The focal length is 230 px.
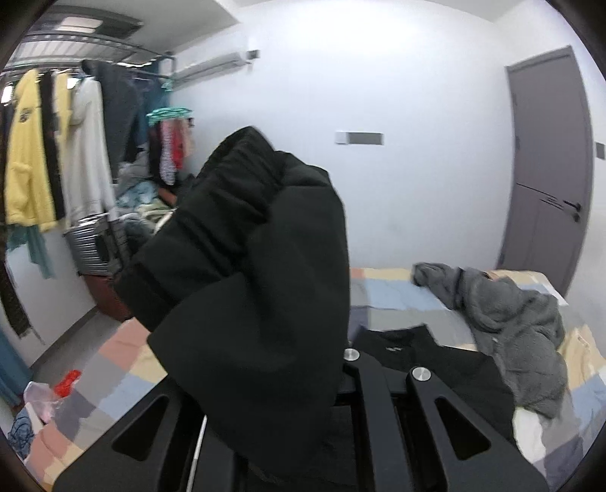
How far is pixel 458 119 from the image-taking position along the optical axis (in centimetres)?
115.5

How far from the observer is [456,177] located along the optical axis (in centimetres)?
132.8

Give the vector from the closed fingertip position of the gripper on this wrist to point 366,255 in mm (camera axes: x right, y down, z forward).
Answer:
(499, 6, 1563)

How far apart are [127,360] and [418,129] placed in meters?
1.86

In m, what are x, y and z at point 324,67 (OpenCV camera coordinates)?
(0.166, -1.233, 1.216)

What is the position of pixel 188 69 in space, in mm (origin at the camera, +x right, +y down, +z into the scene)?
(-824, -1339, 1192)

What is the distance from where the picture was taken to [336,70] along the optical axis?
3.977 feet

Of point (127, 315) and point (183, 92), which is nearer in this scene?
point (127, 315)

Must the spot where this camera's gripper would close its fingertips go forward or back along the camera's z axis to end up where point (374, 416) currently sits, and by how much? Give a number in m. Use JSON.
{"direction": "back", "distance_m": 0.084}

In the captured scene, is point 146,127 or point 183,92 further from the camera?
point 183,92

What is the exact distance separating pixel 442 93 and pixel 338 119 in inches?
31.49

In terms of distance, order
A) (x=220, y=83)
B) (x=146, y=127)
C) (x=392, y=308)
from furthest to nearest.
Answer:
(x=220, y=83)
(x=146, y=127)
(x=392, y=308)

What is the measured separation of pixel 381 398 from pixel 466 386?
16.55 inches

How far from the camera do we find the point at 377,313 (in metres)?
0.61

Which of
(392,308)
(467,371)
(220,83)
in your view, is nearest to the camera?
(467,371)

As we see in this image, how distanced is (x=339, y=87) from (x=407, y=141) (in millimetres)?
579

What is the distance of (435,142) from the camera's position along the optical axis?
1.27 m

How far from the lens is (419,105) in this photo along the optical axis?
119.9cm

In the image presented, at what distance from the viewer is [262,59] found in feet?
4.09

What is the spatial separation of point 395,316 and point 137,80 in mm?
1639

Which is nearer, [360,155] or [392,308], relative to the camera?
[392,308]

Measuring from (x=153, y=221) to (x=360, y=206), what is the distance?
1439mm

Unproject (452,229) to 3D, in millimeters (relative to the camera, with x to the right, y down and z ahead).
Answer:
(1141, -155, 1481)

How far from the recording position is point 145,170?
4.186 ft

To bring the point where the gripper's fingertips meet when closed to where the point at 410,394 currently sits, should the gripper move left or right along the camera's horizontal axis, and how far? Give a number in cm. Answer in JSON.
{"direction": "right", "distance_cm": 3.5}

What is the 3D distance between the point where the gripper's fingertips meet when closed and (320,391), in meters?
0.07

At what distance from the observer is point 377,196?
1515 mm
